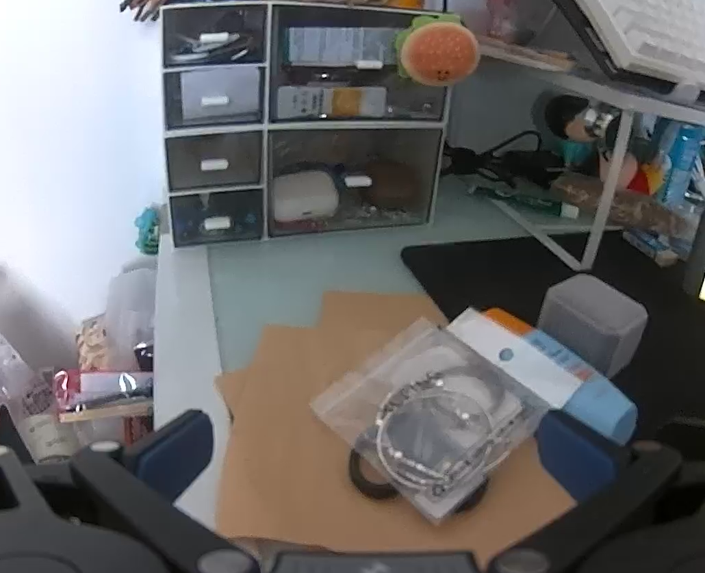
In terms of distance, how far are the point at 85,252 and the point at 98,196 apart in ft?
0.229

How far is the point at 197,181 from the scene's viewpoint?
35.9 cm

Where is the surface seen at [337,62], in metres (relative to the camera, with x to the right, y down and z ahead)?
(-0.012, -0.166, 0.349)

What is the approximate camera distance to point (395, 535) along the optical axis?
0.621 feet

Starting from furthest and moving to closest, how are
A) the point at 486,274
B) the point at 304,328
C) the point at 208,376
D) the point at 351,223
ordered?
the point at 351,223
the point at 486,274
the point at 304,328
the point at 208,376

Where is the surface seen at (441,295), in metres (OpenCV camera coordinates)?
(0.061, 0.006, 0.346)

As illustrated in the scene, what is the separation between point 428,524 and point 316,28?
322 millimetres

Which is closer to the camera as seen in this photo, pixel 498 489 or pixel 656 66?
pixel 498 489

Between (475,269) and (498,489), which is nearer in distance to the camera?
(498,489)

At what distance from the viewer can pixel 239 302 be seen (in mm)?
328

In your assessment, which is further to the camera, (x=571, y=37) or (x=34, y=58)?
(x=571, y=37)

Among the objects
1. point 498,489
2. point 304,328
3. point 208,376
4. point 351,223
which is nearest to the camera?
point 498,489

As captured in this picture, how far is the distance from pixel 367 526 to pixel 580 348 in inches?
6.12

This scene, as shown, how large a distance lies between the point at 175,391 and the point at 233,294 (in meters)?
0.098

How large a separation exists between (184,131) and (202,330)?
0.476ft

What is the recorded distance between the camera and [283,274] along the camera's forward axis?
0.362 m

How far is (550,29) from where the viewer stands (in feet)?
1.485

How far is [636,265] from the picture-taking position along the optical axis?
40.2cm

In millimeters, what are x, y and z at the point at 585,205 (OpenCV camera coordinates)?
(248, -87, 493)

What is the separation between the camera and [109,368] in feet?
1.564

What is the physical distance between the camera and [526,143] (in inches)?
24.10

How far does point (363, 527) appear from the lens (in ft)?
0.628

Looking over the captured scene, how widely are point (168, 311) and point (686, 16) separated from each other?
479 millimetres
